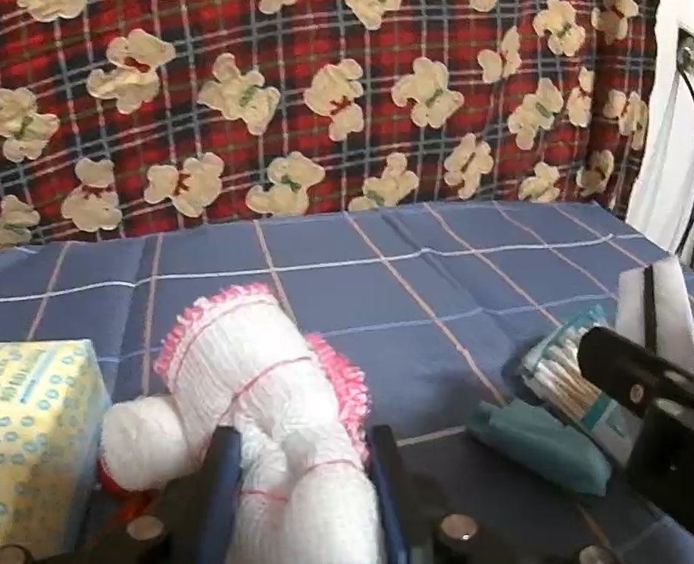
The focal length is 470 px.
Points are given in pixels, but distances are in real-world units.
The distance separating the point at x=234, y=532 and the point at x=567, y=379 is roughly 0.191 m.
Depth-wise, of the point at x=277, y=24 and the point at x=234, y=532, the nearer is the point at x=234, y=532.
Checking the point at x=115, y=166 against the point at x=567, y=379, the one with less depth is the point at x=567, y=379.
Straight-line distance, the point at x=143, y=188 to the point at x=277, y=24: 0.192 m.
